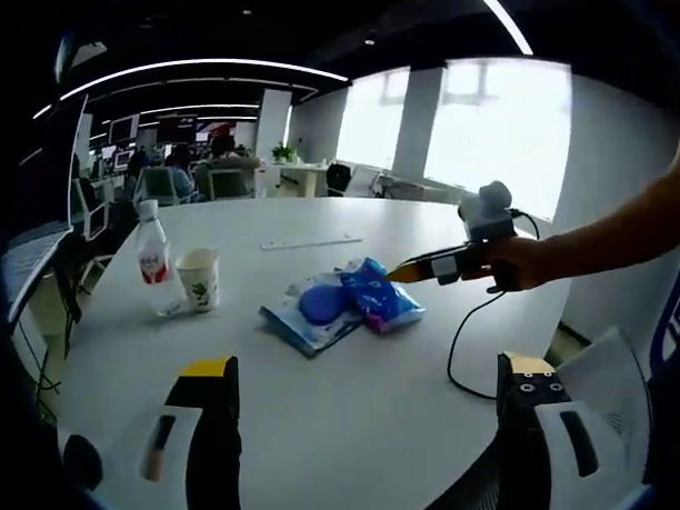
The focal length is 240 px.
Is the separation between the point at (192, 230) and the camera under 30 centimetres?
No
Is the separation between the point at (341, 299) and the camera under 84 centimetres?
Yes
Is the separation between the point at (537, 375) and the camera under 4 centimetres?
No
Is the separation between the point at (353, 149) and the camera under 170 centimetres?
No
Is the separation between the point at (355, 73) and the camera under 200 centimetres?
No
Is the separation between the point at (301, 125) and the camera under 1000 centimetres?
Yes
